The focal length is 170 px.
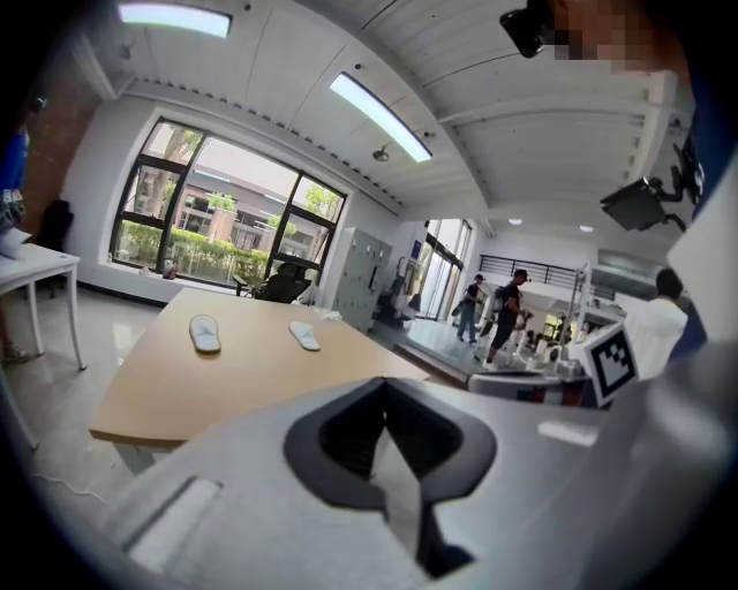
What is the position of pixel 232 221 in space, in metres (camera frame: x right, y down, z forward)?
(-2.013, -0.986, 1.954)

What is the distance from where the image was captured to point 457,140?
1291 millimetres

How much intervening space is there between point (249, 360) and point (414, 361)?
2.41m

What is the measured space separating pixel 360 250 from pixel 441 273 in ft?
9.58

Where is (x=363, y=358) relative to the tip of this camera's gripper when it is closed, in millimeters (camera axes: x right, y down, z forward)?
(-51, 230, 580)

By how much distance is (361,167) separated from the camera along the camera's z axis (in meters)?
2.41

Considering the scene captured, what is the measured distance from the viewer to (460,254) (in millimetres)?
4637

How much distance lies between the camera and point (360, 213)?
2947 millimetres

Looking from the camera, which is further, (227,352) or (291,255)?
(291,255)

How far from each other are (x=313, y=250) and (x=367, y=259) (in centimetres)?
97.6

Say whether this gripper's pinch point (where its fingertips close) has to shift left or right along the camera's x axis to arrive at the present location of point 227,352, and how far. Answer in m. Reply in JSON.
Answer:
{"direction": "left", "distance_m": 0.442}

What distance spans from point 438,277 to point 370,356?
14.594ft

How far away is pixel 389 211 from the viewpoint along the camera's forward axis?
3335mm

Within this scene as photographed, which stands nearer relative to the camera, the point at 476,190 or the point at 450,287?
the point at 476,190

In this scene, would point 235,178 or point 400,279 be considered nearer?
point 235,178

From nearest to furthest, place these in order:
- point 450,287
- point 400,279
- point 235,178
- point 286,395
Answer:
point 286,395
point 235,178
point 400,279
point 450,287

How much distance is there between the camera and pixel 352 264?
8.599 ft

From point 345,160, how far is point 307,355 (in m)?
2.86

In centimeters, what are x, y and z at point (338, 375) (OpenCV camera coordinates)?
(-11.5, 27.1, 51.8)

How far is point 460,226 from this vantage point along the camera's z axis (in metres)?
4.58

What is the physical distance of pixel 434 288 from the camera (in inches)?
190.13

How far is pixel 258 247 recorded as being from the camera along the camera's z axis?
2.30 meters

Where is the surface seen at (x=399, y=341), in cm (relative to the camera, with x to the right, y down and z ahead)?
(45.4, 91.1, 302.0)

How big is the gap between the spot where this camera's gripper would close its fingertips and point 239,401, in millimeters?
376

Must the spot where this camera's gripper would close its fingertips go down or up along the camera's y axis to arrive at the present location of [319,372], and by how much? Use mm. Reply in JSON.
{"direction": "down", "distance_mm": 202}

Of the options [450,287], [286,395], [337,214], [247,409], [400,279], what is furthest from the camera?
[450,287]

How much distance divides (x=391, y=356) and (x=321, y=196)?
9.462 ft
